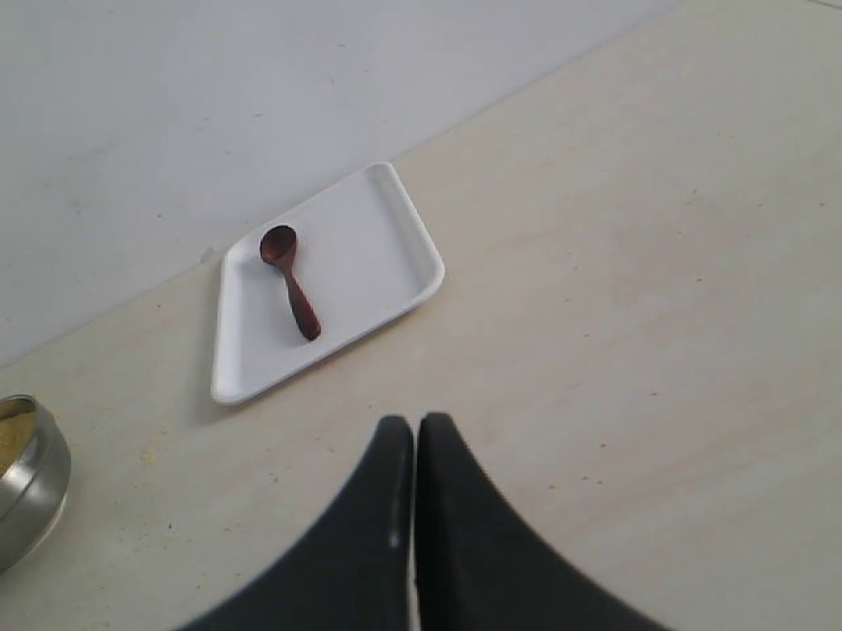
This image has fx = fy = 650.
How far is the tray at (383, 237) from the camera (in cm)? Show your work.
Physical span ≈ 19.6 cm
Opposite edges: (216, 335), (420, 220)
Span in pixels = √((420 - 216)² + (335 - 220)²) = 234 px
Depth = focal length · physical span / span in pixels = 650 · 19.6 / 234 = 54.4 cm
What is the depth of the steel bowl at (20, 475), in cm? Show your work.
Physical span ≈ 9.7 cm
Opposite edges: (35, 401), (35, 544)
Span in pixels = 544 - 401 = 143 px
Depth = focal length · physical span / span in pixels = 650 · 9.7 / 143 = 44.1 cm
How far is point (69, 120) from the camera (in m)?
0.598
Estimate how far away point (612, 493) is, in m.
0.292
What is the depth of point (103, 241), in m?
0.670
